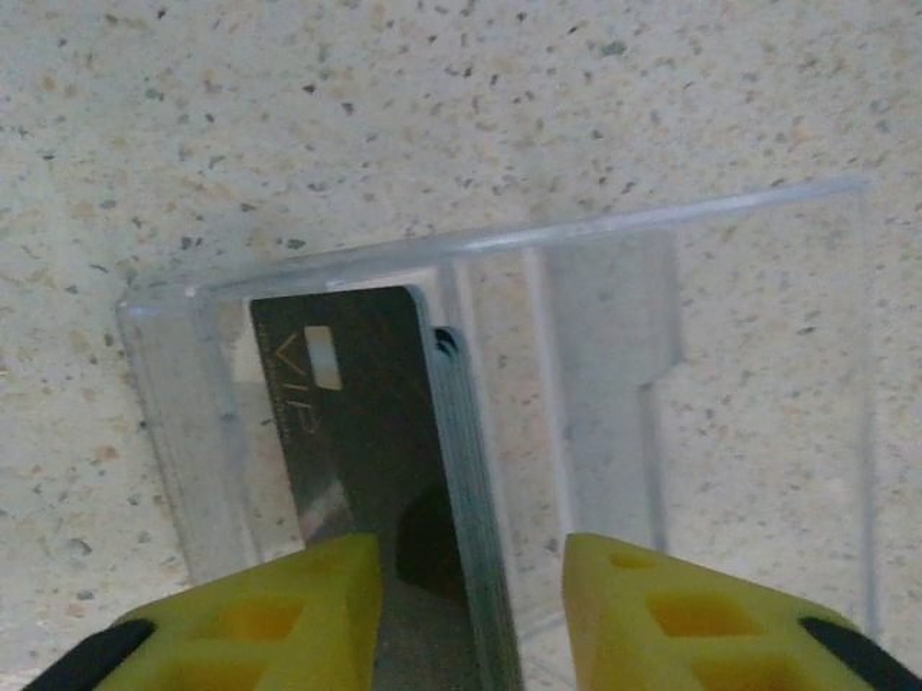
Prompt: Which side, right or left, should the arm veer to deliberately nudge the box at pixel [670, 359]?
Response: right

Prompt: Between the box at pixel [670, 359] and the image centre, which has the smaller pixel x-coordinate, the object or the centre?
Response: the centre

